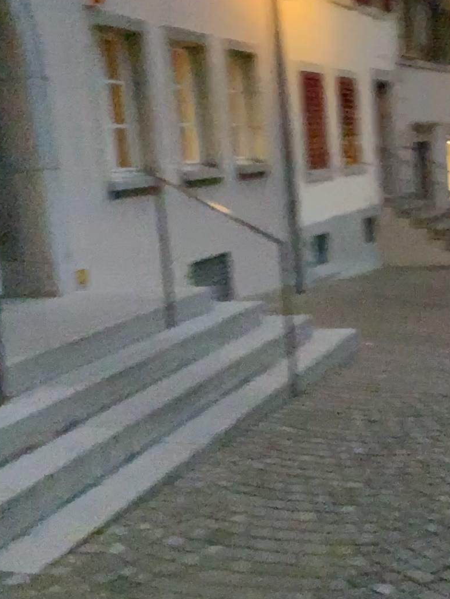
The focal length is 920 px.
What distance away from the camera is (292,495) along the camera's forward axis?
4157mm

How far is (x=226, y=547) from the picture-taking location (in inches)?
142

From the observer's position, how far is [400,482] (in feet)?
14.0

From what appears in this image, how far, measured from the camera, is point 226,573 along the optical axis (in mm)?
3378

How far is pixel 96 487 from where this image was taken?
4216 mm
